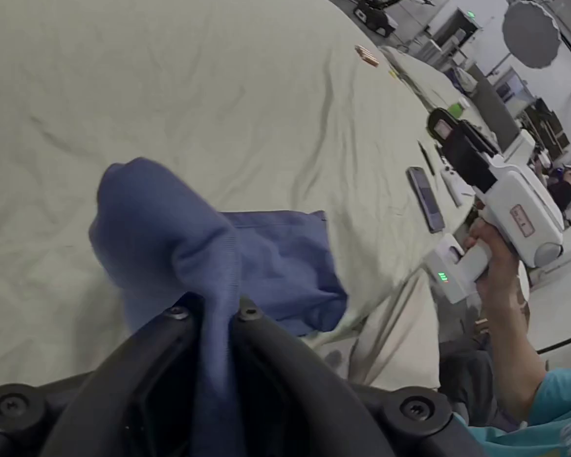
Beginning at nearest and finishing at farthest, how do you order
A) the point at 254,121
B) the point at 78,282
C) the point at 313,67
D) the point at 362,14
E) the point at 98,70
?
the point at 78,282 < the point at 98,70 < the point at 254,121 < the point at 313,67 < the point at 362,14

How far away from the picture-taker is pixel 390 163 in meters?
0.597

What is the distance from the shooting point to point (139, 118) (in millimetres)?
303

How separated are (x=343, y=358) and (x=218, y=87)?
0.451 metres

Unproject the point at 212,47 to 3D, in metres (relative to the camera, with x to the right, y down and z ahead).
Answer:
(-0.126, -0.343, 0.434)

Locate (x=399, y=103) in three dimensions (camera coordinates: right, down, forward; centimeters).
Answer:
(39.3, -38.2, 80.9)

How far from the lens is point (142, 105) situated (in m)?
0.311

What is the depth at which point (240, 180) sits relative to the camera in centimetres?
36.1

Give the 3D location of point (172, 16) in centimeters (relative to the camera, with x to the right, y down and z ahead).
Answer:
(-21.3, -43.0, 41.3)

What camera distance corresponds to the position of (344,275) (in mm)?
404

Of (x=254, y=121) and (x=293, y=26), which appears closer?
(x=254, y=121)

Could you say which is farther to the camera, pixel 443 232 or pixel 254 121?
pixel 443 232

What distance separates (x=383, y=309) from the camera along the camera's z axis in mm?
427

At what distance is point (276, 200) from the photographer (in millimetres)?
384

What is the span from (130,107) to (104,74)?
0.079 metres

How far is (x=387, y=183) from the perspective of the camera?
21.97 inches

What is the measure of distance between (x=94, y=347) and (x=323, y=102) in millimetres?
572

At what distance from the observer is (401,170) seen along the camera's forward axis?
61.4 centimetres

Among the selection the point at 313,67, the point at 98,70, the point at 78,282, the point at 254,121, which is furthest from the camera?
the point at 313,67

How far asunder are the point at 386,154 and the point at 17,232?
0.673m

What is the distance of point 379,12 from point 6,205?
4.596 metres

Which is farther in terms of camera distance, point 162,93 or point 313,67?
point 313,67

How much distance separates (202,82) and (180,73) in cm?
4.0
